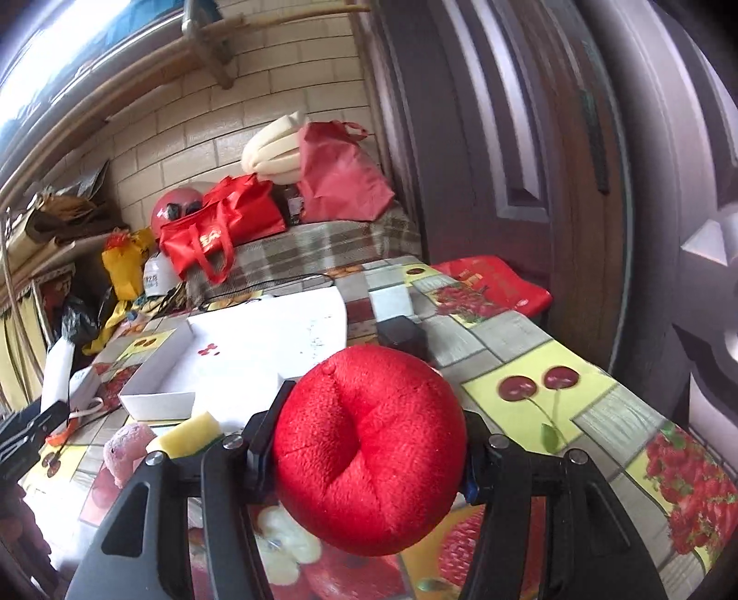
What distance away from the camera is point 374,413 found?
82 millimetres

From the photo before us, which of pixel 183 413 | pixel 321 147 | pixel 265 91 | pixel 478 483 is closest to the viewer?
pixel 478 483

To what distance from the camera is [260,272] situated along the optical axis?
0.79m

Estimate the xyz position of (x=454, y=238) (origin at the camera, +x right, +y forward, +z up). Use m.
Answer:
(0.267, 0.807, 0.224)

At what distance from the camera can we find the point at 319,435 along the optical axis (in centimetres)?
7.7

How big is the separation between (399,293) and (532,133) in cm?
48.1

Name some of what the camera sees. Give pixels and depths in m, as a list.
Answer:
- tray [157,401]: 0.248 m
- red plush apple [369,447]: 0.076 m
- small black box [401,334]: 0.303 m

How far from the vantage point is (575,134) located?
24.2 centimetres

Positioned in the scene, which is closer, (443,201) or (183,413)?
(183,413)

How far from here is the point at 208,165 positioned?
91.0cm

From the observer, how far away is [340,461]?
0.241ft

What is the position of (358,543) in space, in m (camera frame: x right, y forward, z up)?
(-0.002, 0.061, -0.065)

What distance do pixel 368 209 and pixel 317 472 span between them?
2.373 feet

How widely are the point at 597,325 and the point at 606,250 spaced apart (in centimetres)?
10.9

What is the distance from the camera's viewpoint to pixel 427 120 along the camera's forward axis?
67.4 centimetres

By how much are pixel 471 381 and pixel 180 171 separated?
4.131ft

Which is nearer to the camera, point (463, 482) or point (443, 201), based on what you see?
point (463, 482)

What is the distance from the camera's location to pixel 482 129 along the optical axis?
2.011ft
